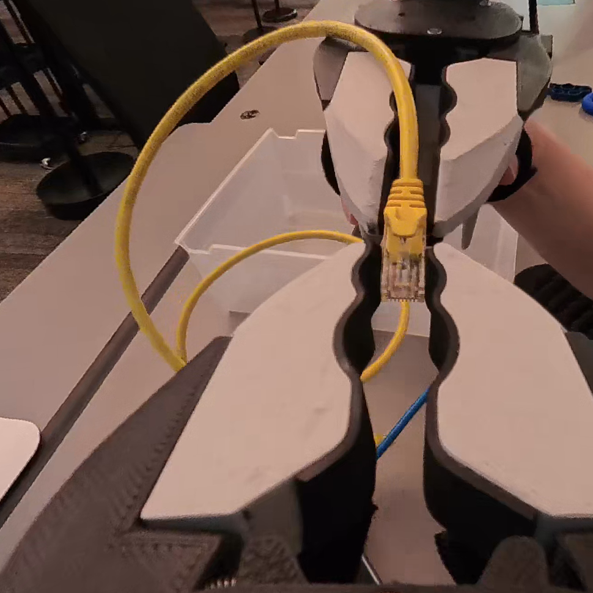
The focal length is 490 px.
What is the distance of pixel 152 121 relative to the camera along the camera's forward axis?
1002mm

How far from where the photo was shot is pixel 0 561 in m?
0.410

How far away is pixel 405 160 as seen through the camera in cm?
14.0

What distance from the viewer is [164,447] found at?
0.080 metres

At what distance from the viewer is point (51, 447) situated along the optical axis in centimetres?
47.2

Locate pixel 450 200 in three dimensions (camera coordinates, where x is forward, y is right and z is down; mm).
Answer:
(136, 46, -28)

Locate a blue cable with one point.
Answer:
[403, 420]

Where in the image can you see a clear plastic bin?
(263, 204)

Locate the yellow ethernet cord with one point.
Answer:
(134,186)

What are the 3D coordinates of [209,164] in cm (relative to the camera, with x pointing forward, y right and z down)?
(77.1, -11.4, -19.8)

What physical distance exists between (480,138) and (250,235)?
0.435 metres

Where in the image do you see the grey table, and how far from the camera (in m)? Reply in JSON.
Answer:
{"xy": [85, 299], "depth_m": 0.600}

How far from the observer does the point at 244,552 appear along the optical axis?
0.211ft

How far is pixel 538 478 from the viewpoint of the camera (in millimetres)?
63

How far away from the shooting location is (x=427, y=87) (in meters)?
0.206
